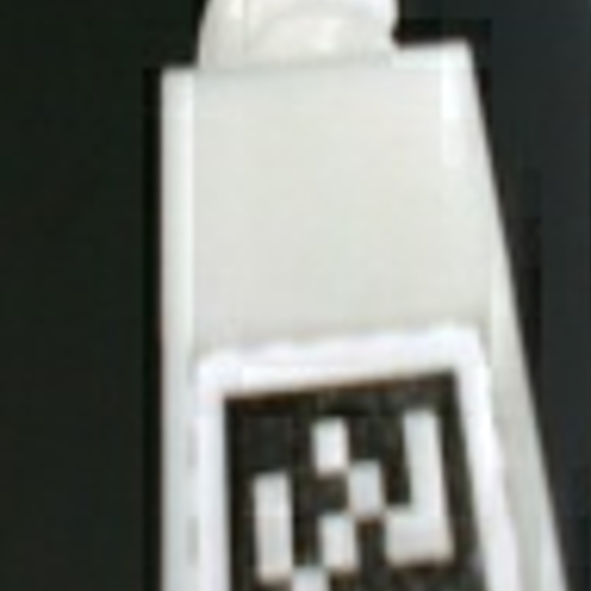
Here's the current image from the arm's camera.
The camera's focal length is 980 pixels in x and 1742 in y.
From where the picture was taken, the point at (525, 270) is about 8 inches away.
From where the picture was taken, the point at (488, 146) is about 9 inches away.
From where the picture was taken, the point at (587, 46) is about 9 inches away.
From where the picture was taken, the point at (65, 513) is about 8 inches away.
